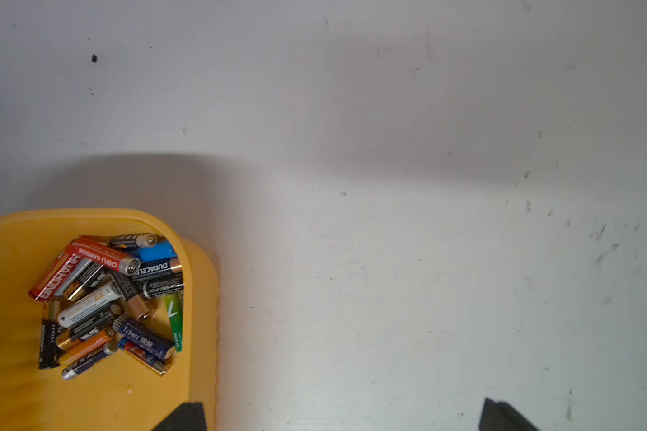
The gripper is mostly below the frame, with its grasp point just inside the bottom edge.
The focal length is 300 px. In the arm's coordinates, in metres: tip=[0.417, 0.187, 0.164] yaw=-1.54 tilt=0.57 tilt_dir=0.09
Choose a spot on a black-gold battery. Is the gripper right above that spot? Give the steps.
Black-gold battery: pixel (166, 285)
Going straight down, the gripper lands at: (346, 333)
Offset right in the image ≈ -0.142 m
Offset up in the image ≈ 0.034 m
Image right, in the arm's axes = (cos(yaw), sin(yaw)) = (cos(-1.54), sin(-1.54)) = (0.031, -1.000)
Image up, in the arm's axes = (-sin(yaw), cos(yaw)) = (1.000, 0.031)
Move = offset right × image right + offset up × image up = -0.142 × (0.031, -1.000) + 0.034 × (1.000, 0.031) = (0.030, 0.143) m
Target = tip + move = (0.417, 0.187) + (0.030, 0.143) = (0.447, 0.330) m
Length of the move = √(0.030² + 0.143²) = 0.146 m
Lined up (within 0.02 m)? 0.146 ≥ 0.02, so no
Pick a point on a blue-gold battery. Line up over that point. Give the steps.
Blue-gold battery: pixel (142, 336)
Going straight down, the gripper lands at: (346, 333)
Offset right in the image ≈ -0.159 m
Offset up in the image ≈ -0.002 m
Image right, in the arm's axes = (cos(yaw), sin(yaw)) = (cos(-1.54), sin(-1.54)) = (0.031, -1.000)
Image up, in the arm's axes = (-sin(yaw), cos(yaw)) = (1.000, 0.031)
Move = offset right × image right + offset up × image up = -0.159 × (0.031, -1.000) + (-0.002) × (1.000, 0.031) = (-0.007, 0.159) m
Target = tip + move = (0.417, 0.187) + (-0.007, 0.159) = (0.410, 0.346) m
Length of the move = √((-0.007)² + 0.159²) = 0.159 m
Lined up already (within 0.02 m)? 0.159 ≥ 0.02, so no
